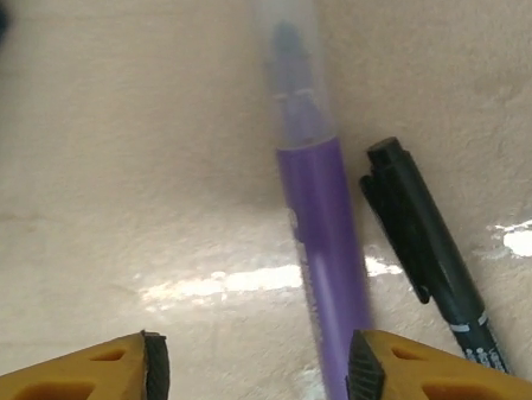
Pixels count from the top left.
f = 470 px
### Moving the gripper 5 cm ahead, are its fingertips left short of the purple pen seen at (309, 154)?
no

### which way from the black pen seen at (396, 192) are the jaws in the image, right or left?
left

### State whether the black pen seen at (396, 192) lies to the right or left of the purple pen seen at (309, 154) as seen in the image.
right

